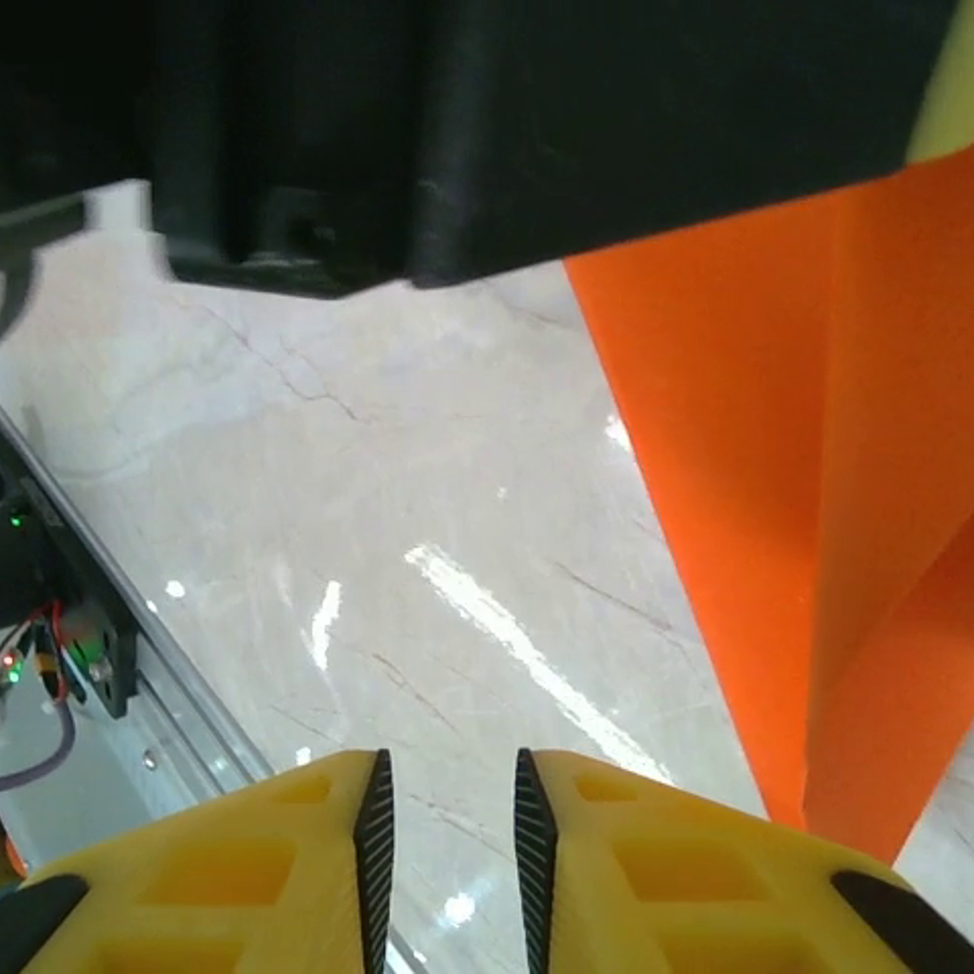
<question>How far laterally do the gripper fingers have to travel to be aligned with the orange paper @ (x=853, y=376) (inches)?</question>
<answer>Something like 2.1in right.</answer>
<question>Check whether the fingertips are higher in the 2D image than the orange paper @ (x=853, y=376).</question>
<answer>No.</answer>
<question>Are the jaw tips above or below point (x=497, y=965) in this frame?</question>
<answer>The jaw tips appear above point (x=497, y=965) in the frame.</answer>
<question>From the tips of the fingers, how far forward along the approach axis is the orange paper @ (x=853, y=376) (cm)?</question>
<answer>Still 3.2cm.</answer>
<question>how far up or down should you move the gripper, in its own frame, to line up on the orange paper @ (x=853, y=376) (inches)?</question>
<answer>Go 1.6in up.</answer>
